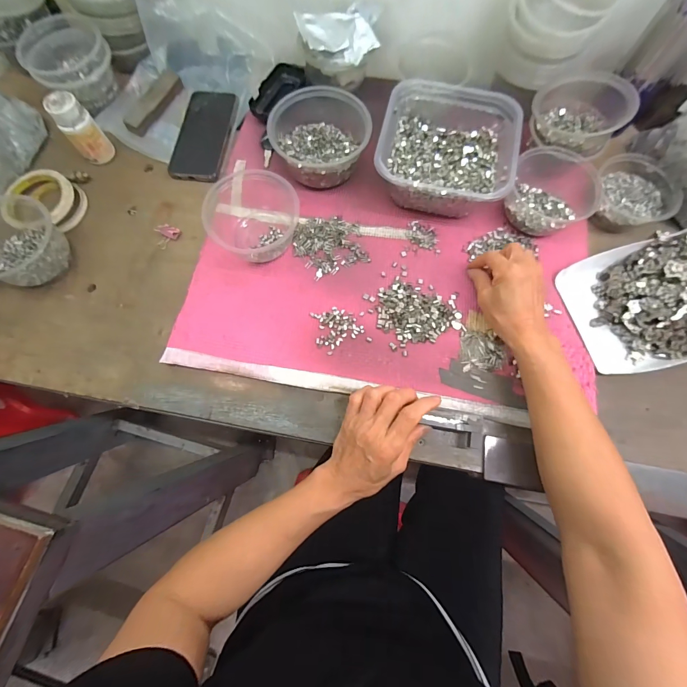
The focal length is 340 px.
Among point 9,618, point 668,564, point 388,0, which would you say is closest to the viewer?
point 668,564

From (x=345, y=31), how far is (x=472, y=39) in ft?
0.631

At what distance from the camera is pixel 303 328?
425 mm

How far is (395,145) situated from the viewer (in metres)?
0.467

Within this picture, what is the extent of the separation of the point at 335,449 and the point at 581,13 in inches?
23.48

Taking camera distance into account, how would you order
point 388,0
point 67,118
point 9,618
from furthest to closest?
point 388,0 → point 67,118 → point 9,618

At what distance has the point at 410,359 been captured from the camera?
0.417 m

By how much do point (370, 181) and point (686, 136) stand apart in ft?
1.321

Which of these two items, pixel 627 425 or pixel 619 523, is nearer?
pixel 619 523

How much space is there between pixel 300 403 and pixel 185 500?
465 millimetres

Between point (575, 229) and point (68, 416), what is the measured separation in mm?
1401

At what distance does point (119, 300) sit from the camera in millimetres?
444

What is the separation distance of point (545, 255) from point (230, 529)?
51.0 cm

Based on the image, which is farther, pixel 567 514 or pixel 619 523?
pixel 567 514

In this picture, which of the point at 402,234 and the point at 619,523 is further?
the point at 402,234

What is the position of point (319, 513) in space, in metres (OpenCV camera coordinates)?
(-0.026, 0.183, 0.362)

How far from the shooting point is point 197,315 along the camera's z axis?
43.1cm

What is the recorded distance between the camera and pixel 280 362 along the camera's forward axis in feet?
1.346

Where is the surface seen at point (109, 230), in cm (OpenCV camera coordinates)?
(-32.8, -15.8, 47.2)

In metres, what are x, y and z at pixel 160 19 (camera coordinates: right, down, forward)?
(-0.276, -0.488, 0.508)

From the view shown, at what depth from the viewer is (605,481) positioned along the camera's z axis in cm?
29.5

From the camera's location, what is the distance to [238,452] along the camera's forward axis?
943mm

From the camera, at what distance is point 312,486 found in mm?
371
